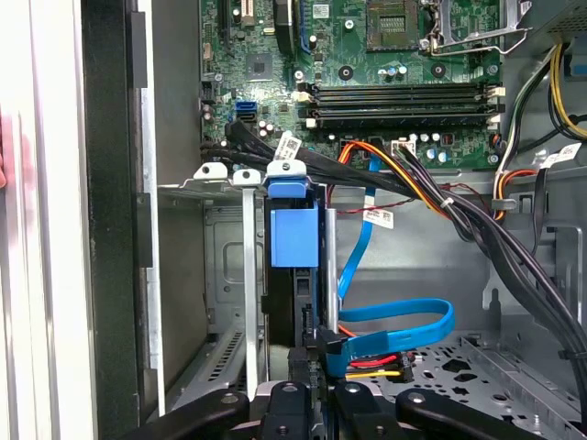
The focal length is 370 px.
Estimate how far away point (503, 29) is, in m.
0.273
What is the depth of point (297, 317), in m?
0.170
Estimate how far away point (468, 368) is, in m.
0.264
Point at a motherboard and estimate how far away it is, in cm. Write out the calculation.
Pixel: (333, 72)
Endpoints: (202, 84), (500, 84)
Size in the image = 500 - 202 = 298 px
True size ≈ 23.8 cm
Depth = focal length · true size / size in the image = 370 · 23.8 / 298 = 29.6 cm
